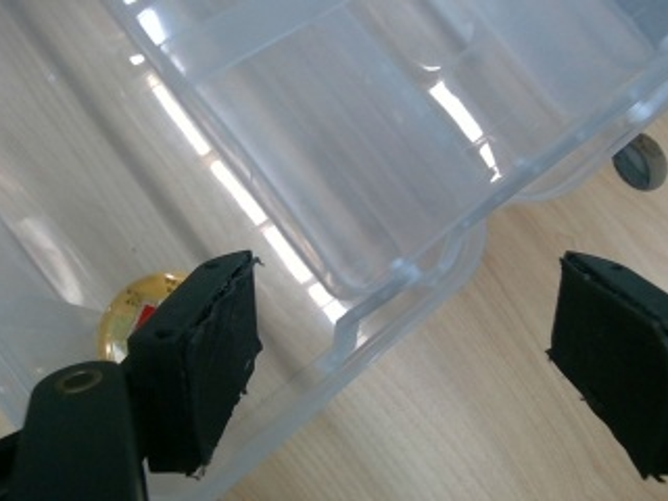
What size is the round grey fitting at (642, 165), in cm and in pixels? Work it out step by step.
True size ≈ 4.0 cm
Edge pixels: (626, 145), (659, 185)
Size in pixels = √((659 - 626)² + (185 - 145)²) = 52 px
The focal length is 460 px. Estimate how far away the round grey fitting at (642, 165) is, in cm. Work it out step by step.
Distance = focal length × true size / size in pixels = 460 × 4.0 / 52 = 35.4 cm
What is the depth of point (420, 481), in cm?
26.4
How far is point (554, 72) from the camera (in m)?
0.352
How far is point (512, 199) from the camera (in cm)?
31.9
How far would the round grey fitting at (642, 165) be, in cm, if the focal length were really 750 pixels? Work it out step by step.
Distance = focal length × true size / size in pixels = 750 × 4.0 / 52 = 57.7 cm
